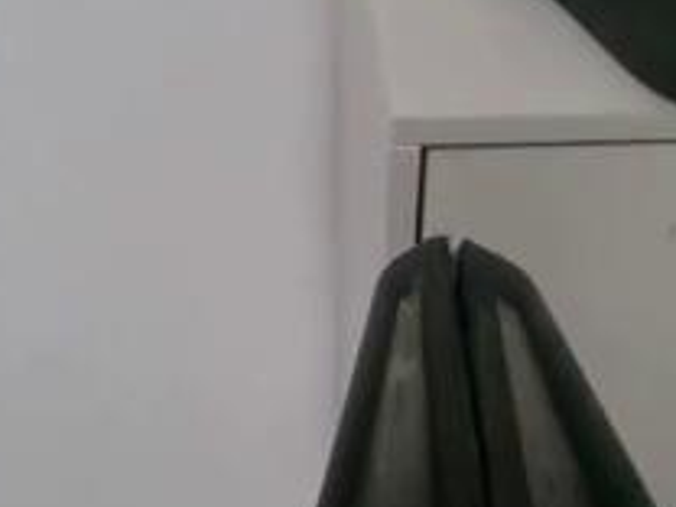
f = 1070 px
The depth of the spot at pixel [238, 186] is 62.9 centimeters.
The depth of the spot at pixel [297, 209] is 64.0 centimeters.
The depth of the spot at pixel [622, 297] is 33.7 centimeters.
The depth of the spot at pixel [323, 222] is 64.7 centimeters.
The depth of the spot at pixel [498, 216] is 31.1 centimeters.
The depth of the spot at pixel [60, 144] is 60.7 centimeters.
The vector from the spot at pixel [671, 424] to the spot at pixel [498, 216] has a length of 12.5 centimeters.
Measured point to point, the spot at pixel [622, 297] and the spot at pixel [323, 222] are 32.7 centimeters apart.
